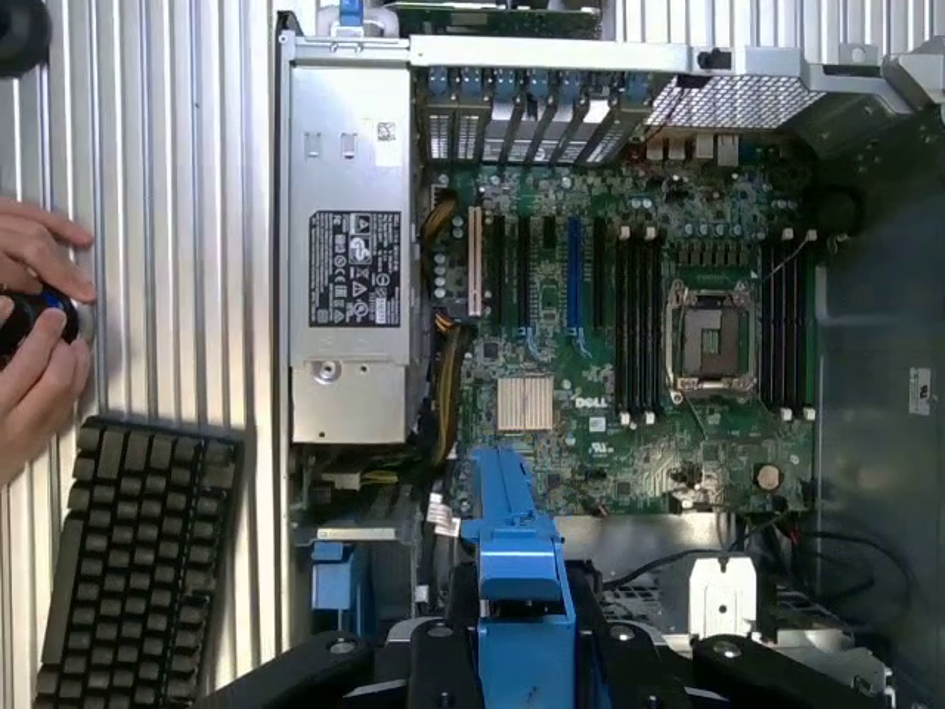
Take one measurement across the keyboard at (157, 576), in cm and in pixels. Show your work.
Real span: about 12.2 cm
Endpoints: (58, 559), (215, 587)
Apparent span = sqrt((215 - 58)^2 + (587 - 559)^2) = 159 px
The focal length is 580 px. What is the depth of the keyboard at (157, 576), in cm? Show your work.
Distance = focal length * real span / apparent span = 580 * 12.2 / 159 = 44.5 cm
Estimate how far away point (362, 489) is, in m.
0.40
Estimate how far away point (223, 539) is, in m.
0.47
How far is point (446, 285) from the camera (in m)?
0.47
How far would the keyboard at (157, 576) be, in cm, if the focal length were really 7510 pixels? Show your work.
Distance = focal length * real span / apparent span = 7510 * 12.2 / 159 = 576.2 cm
